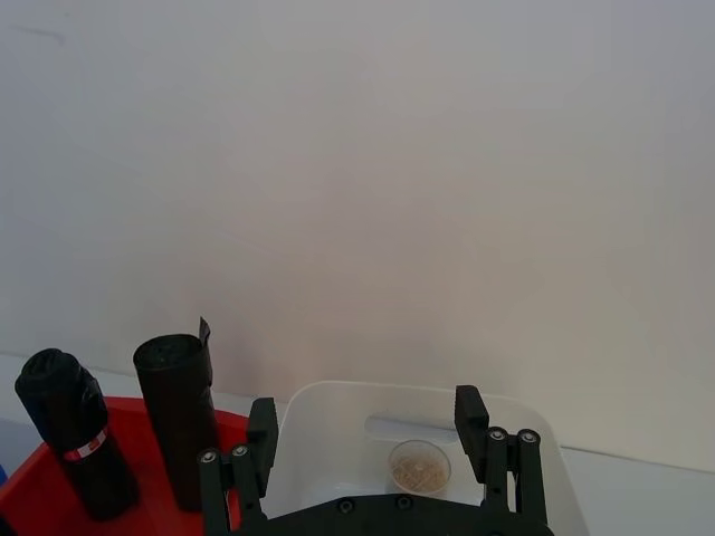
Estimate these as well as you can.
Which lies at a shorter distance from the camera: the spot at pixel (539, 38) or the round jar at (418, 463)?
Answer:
spot at pixel (539, 38)
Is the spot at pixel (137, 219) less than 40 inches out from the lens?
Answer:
yes
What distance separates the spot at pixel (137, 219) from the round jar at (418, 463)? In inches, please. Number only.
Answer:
12.4
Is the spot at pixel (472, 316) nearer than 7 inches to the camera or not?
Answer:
no
